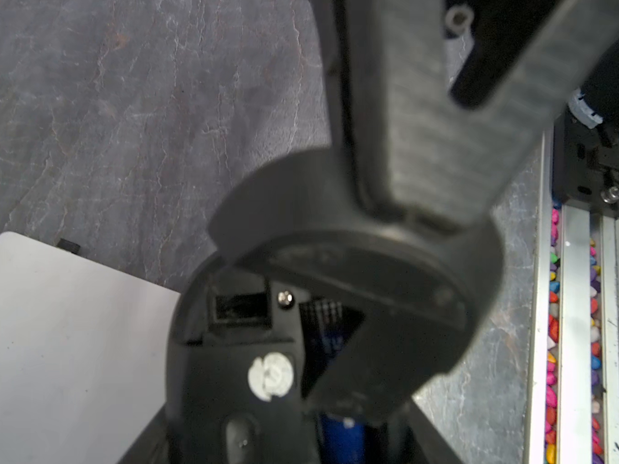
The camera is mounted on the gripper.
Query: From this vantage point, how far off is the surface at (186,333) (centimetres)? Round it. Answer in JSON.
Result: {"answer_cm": 7}
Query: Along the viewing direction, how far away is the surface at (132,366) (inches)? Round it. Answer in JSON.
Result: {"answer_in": 7}
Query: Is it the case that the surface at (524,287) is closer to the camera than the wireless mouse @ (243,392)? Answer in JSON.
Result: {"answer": false}
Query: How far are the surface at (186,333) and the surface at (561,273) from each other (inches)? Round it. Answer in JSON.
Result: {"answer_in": 11}
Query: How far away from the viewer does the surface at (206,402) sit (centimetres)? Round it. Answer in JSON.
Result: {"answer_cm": 7}
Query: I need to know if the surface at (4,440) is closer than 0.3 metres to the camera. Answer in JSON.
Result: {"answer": true}
